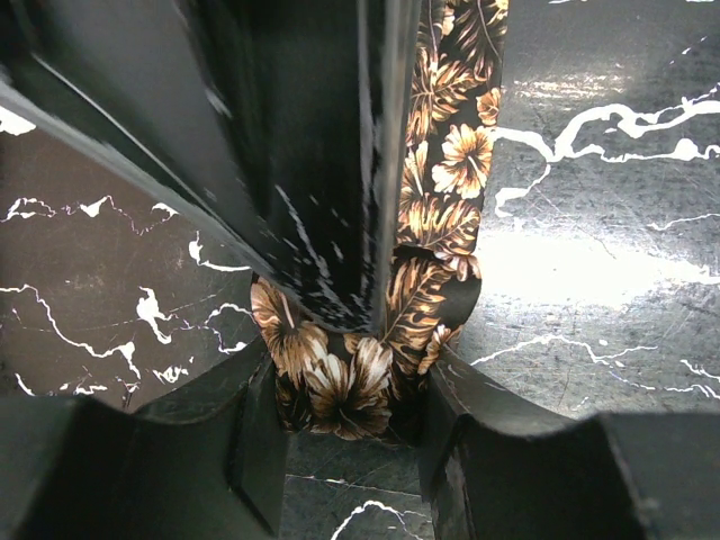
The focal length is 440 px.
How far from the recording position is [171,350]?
16.8 centimetres

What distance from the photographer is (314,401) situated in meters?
0.104

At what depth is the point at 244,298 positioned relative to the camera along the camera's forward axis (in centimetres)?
16.4

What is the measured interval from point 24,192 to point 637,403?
0.245m

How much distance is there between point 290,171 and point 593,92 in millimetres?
129

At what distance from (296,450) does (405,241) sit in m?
0.086

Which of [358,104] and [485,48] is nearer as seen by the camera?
[358,104]

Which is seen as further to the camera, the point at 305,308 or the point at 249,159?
the point at 305,308

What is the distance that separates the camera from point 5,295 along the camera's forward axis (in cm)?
17.8

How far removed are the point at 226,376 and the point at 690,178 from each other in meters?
0.156

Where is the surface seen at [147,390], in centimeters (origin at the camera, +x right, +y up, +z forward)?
(-8.3, -4.5, 16.9)

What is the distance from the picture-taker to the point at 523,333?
0.150 metres

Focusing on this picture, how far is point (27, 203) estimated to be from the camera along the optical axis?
6.97 inches

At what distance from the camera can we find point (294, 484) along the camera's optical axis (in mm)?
161

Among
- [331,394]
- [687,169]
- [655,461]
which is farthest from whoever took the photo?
[687,169]

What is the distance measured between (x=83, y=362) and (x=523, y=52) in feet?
0.664

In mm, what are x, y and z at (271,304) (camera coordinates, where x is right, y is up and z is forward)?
(-21, -7, 105)

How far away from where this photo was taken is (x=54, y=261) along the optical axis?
0.574 ft

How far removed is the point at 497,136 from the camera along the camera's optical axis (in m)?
0.153

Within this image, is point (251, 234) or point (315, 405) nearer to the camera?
point (251, 234)

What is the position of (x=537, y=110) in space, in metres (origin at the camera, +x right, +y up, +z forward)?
(0.061, 0.056, 0.151)

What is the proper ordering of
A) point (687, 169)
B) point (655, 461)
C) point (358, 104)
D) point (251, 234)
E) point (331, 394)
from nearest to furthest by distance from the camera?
point (655, 461)
point (358, 104)
point (251, 234)
point (331, 394)
point (687, 169)

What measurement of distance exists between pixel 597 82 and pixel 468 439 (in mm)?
136
